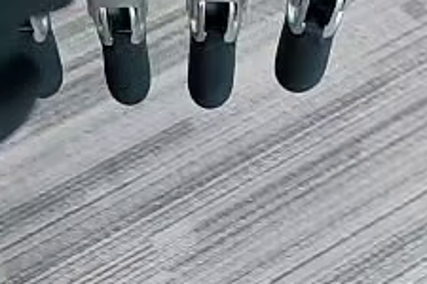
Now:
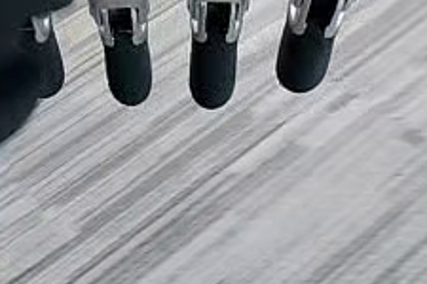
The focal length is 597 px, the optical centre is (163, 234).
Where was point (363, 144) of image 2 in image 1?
[364, 5]
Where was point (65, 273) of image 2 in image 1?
hidden
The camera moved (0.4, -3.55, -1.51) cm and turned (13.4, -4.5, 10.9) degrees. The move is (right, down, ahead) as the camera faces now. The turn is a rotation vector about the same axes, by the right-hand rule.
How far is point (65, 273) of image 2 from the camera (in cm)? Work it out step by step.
Same point in image 1: hidden, so can't triangulate
Estimated depth ≈ 76.0 cm
